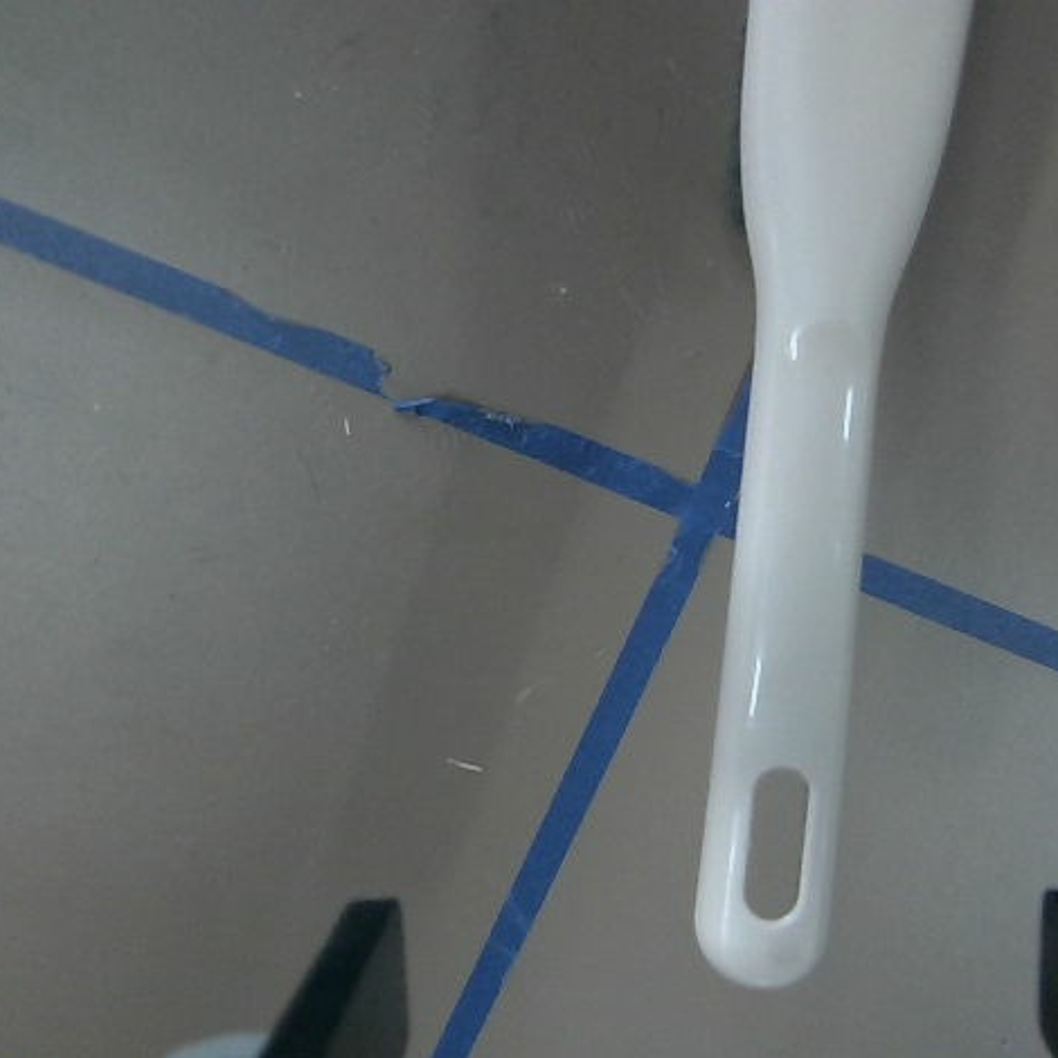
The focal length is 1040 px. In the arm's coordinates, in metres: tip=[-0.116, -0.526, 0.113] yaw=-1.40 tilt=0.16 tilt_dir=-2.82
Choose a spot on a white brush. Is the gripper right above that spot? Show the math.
White brush: pixel (852, 79)
Where the gripper would land: (676, 660)
Gap right in the picture ≈ 0.029 m
Gap up in the picture ≈ 0.130 m
Picture right, in the arm's axes = (cos(yaw), sin(yaw)) = (cos(-1.40), sin(-1.40)) = (0.170, -0.985)
Picture up, in the arm's axes = (-sin(yaw), cos(yaw)) = (0.985, 0.170)
Move = gap right × picture right + gap up × picture up = 0.029 × (0.170, -0.985) + 0.130 × (0.985, 0.170) = (0.133, -0.006) m
Goal = tip + move = (-0.116, -0.526) + (0.133, -0.006) = (0.017, -0.532) m
Length of the move = √(0.133² + (-0.006)²) = 0.133 m
Lined up (within 0.02 m)? 0.133 ≥ 0.02, so no
